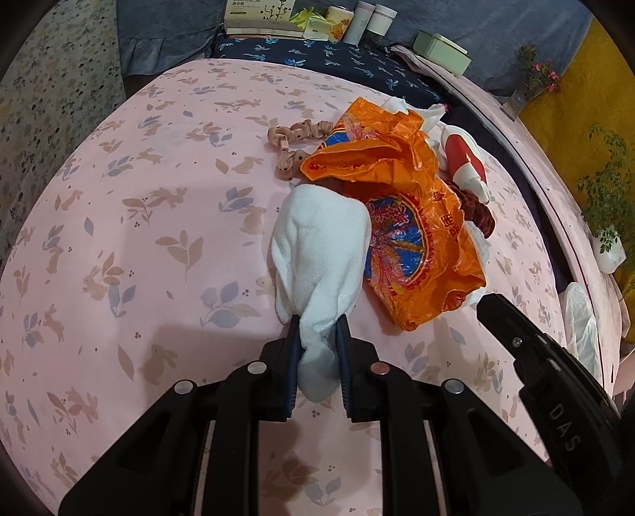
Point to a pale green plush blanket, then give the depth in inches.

I don't see the pale green plush blanket anywhere in the frame.

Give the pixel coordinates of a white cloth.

(322, 254)

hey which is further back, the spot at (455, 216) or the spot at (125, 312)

The spot at (455, 216)

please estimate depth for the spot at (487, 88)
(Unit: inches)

~31.3 inches

